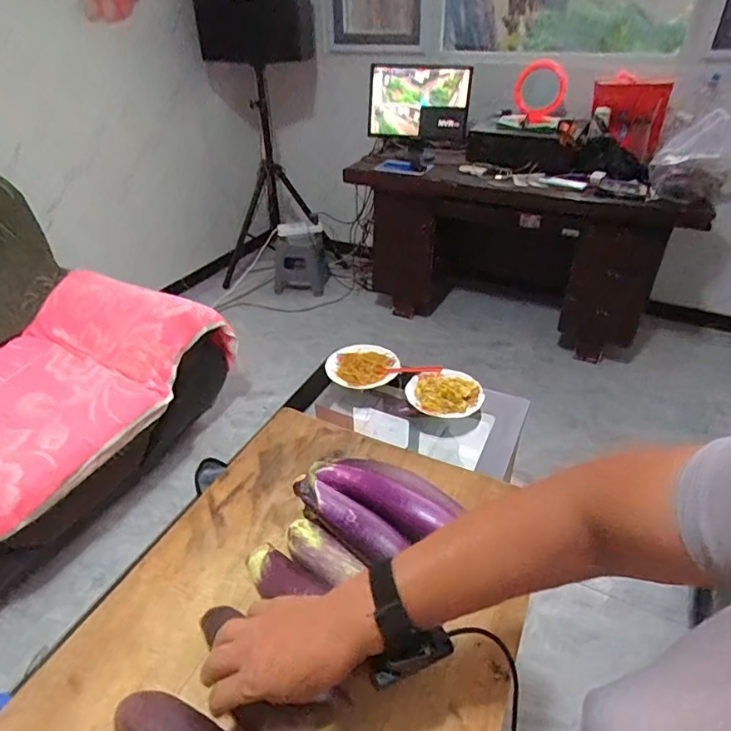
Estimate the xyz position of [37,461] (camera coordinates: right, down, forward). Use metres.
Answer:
(-0.821, 0.241, 1.256)

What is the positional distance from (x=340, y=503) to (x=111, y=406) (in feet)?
3.641

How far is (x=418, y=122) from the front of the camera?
2.125 meters

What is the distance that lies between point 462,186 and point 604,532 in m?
1.957

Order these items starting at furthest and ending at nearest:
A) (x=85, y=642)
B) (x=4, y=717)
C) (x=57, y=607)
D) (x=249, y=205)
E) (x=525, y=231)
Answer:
(x=249, y=205) > (x=525, y=231) > (x=57, y=607) > (x=85, y=642) > (x=4, y=717)

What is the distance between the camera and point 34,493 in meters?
1.207

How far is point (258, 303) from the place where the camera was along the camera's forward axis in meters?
2.812

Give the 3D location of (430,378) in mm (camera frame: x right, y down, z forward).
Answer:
(174, 34, 1337)

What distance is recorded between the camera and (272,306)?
2.795 m

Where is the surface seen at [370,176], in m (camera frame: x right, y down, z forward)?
(0.020, -0.827, 2.200)

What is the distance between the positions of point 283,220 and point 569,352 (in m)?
1.615

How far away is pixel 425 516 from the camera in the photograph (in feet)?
1.767

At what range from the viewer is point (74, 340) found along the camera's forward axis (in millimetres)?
1608

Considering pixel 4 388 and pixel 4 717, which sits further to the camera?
pixel 4 388

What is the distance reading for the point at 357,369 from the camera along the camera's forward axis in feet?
4.560

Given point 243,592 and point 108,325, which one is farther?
point 108,325

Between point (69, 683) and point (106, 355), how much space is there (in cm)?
124.8

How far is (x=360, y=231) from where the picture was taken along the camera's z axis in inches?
101.32

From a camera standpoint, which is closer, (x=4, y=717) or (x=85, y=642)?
(x=4, y=717)

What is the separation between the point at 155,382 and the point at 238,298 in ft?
4.460

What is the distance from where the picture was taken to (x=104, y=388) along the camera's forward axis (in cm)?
146.0

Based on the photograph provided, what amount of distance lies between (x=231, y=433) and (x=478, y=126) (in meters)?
1.713

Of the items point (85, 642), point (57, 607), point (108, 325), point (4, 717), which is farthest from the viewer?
point (108, 325)
